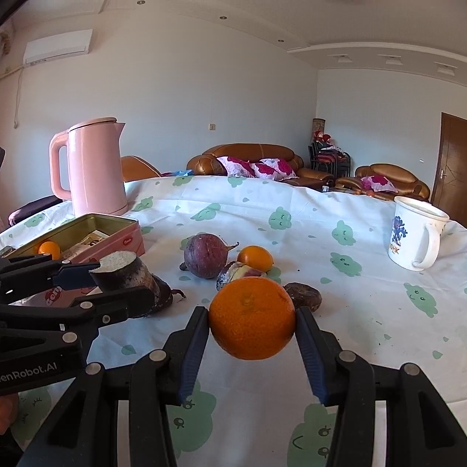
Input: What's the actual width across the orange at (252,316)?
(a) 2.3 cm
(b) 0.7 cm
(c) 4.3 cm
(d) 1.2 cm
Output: c
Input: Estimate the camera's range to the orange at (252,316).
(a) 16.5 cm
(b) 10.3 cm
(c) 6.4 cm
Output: b
